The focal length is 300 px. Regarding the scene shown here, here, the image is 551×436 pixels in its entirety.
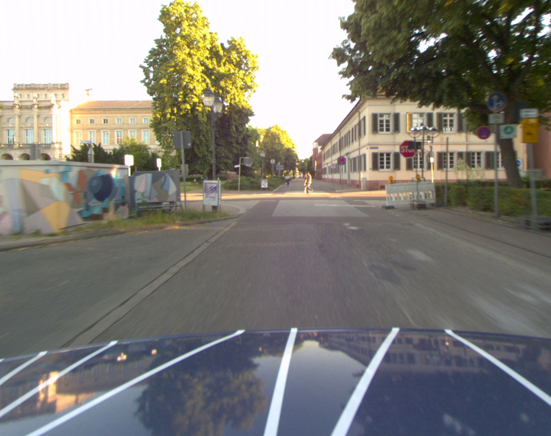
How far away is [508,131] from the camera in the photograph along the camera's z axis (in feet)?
27.3

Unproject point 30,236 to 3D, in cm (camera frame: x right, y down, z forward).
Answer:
(-555, 38, 735)

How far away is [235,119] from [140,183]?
87.2ft

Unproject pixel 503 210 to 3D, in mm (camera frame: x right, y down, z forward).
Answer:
(7261, -225, 9118)

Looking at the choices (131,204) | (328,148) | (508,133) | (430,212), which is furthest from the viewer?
(328,148)

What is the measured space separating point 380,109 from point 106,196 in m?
23.2

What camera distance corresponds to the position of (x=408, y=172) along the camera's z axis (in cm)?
2557

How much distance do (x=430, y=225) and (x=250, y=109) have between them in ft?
98.3

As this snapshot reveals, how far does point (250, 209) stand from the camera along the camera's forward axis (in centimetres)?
1445

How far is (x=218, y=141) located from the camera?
35.5 meters

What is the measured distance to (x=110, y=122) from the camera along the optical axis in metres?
74.0

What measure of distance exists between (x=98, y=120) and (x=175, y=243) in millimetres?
81312

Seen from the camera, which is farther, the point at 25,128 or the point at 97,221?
the point at 25,128

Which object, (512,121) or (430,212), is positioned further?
(430,212)

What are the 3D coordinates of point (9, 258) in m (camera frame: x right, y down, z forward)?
(-5.08, 0.72, 6.28)

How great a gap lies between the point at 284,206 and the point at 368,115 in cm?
1551

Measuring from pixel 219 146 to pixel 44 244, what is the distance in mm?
29777

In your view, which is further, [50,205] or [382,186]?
[382,186]

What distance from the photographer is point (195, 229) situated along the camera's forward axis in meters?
9.35

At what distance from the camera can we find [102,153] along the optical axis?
3485cm

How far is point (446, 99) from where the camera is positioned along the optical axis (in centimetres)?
885

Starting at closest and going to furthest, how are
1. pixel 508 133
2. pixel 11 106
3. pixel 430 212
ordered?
pixel 508 133, pixel 430 212, pixel 11 106

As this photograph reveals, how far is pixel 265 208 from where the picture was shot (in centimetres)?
1467
